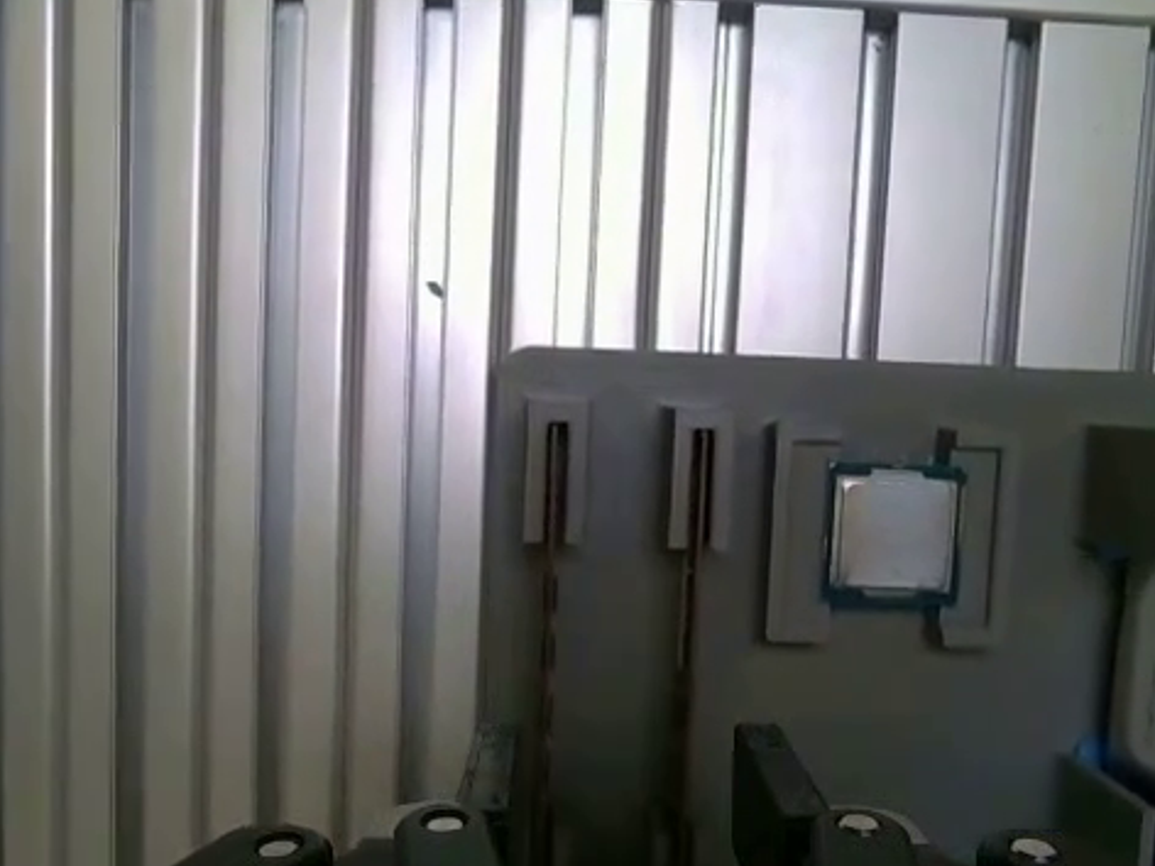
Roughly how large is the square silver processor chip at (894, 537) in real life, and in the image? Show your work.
Physical size: about 3.6 cm
Edge pixels: (891, 605), (898, 468)
Size in the image = sqrt((898 - 891)^2 + (605 - 468)^2) = 137 px
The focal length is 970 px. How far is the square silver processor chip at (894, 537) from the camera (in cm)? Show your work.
Depth = focal length * physical size / size in the image = 970 * 3.6 / 137 = 25.5 cm
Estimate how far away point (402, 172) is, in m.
0.260
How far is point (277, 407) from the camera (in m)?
0.265
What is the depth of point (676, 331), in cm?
26.4
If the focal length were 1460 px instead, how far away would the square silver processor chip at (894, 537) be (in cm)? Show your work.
Depth = focal length * physical size / size in the image = 1460 * 3.6 / 137 = 38.4 cm
